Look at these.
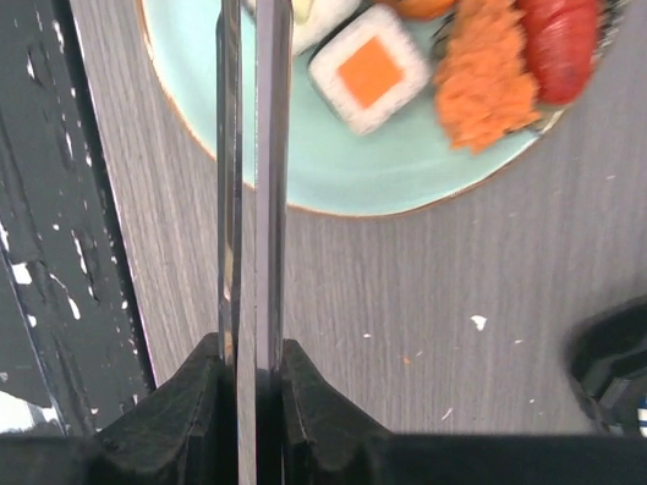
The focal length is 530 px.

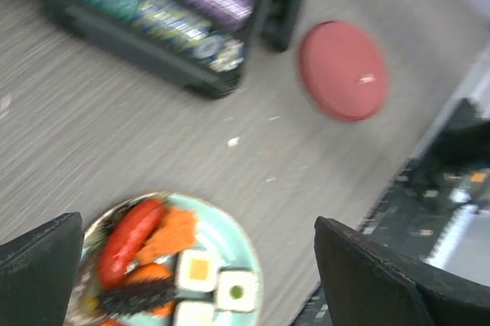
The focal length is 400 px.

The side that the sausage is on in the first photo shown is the right.
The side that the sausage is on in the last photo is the left.
